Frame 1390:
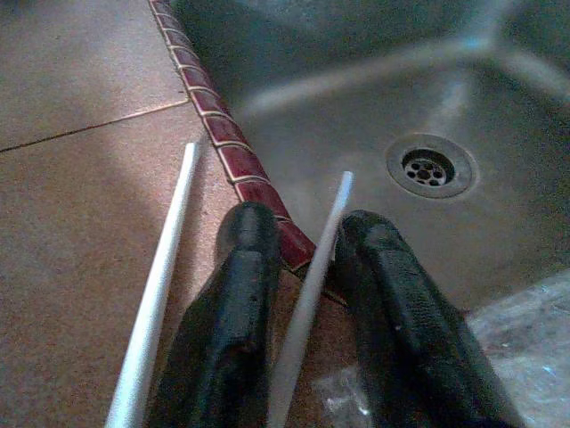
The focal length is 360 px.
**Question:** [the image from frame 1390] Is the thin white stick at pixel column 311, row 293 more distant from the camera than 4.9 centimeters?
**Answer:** yes

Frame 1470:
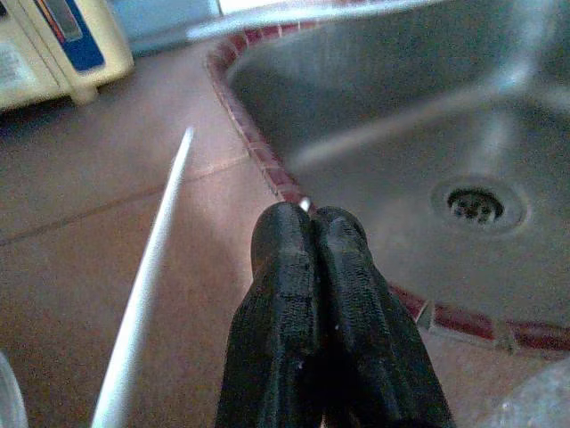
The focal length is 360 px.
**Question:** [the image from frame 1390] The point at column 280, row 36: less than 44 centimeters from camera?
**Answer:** yes

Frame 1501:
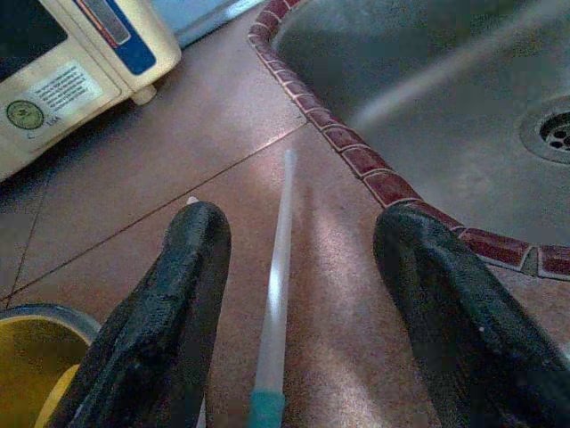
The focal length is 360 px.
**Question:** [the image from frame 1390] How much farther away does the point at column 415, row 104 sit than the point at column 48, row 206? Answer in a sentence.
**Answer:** Relative to the camera, the point at column 415, row 104 is deeper than the point at column 48, row 206 by 25.4 centimeters.

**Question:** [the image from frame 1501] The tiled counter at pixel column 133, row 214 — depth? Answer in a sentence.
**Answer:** Measured from the camera, the tiled counter at pixel column 133, row 214 is 18.7 centimeters away.

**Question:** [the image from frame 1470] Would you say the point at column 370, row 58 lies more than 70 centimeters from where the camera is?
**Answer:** no

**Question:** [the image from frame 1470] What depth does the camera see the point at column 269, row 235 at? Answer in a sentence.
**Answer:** The picture puts the point at column 269, row 235 at a depth of 8.8 centimeters.

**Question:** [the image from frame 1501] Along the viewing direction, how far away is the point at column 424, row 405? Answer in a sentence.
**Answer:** The estimated depth of the point at column 424, row 405 from the camera is 8.3 centimeters.

